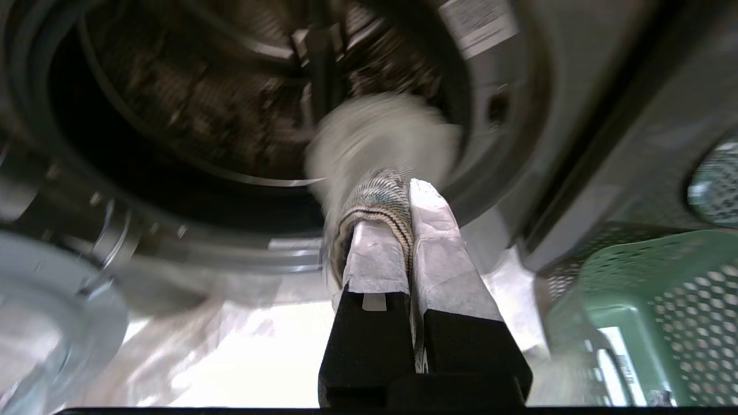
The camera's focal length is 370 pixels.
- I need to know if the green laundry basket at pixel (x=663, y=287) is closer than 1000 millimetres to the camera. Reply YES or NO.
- YES
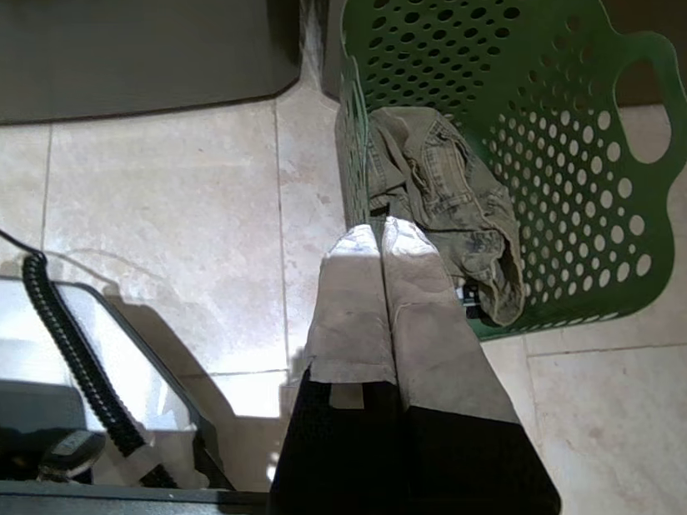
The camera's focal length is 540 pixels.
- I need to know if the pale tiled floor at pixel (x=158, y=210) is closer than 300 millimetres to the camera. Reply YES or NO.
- NO
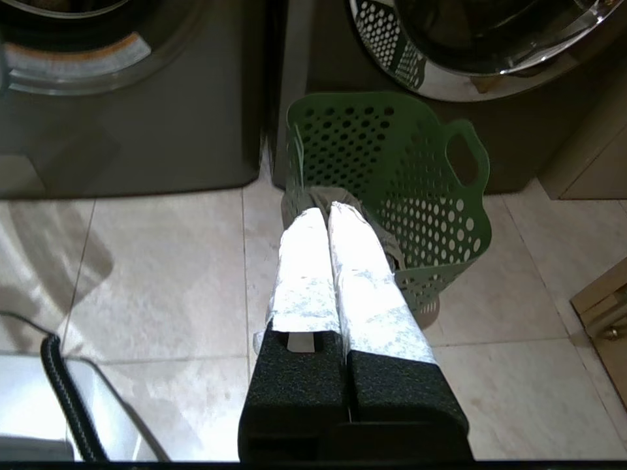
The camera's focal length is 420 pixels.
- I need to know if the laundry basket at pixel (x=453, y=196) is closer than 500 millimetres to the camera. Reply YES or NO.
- NO
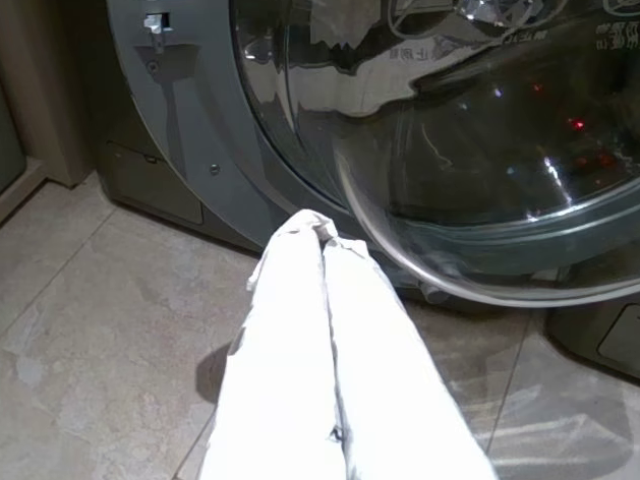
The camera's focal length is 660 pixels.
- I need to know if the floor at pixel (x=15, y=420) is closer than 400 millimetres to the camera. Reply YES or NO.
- NO
